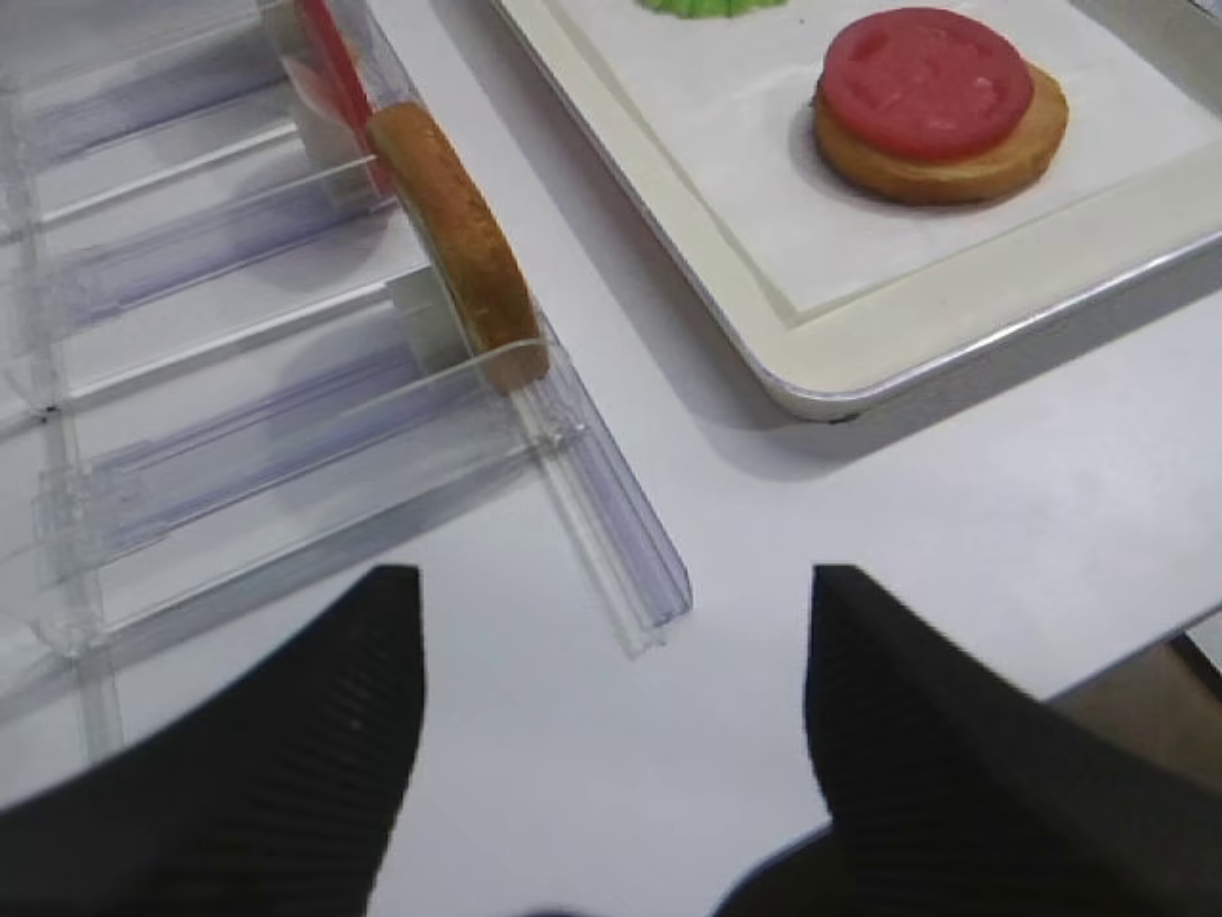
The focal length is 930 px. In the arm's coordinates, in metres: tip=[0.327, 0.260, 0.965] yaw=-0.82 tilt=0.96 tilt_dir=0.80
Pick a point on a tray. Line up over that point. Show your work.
Tray: pixel (842, 323)
Where the gripper would land: (662, 841)
Offset right in the picture ≈ 0.074 m
Offset up in the picture ≈ 0.173 m
Picture right, in the arm's axes = (cos(yaw), sin(yaw)) = (cos(-0.82), sin(-0.82)) = (0.682, -0.731)
Picture up, in the arm's axes = (-sin(yaw), cos(yaw)) = (0.731, 0.682)
Move = offset right · picture right + offset up · picture up = 0.074 · (0.682, -0.731) + 0.173 · (0.731, 0.682) = (0.177, 0.064) m
Goal = tip + move = (0.327, 0.260) + (0.177, 0.064) = (0.504, 0.324) m
Distance to move = √(0.177² + 0.064²) = 0.188 m
Lined up to begin with (within 0.02 m)? 0.188 ≥ 0.02, so no
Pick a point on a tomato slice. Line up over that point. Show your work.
Tomato slice: pixel (923, 81)
Where the gripper would land: (662, 841)
Offset right in the picture ≈ 0.117 m
Offset up in the picture ≈ 0.275 m
Picture right, in the arm's axes = (cos(yaw), sin(yaw)) = (cos(-0.82), sin(-0.82)) = (0.682, -0.731)
Picture up, in the arm's axes = (-sin(yaw), cos(yaw)) = (0.731, 0.682)
Move = offset right · picture right + offset up · picture up = 0.117 · (0.682, -0.731) + 0.275 · (0.731, 0.682) = (0.281, 0.102) m
Goal = tip + move = (0.327, 0.260) + (0.281, 0.102) = (0.608, 0.362) m
Distance to move = √(0.281² + 0.102²) = 0.299 m
Lined up to begin with (within 0.02 m)? 0.299 ≥ 0.02, so no
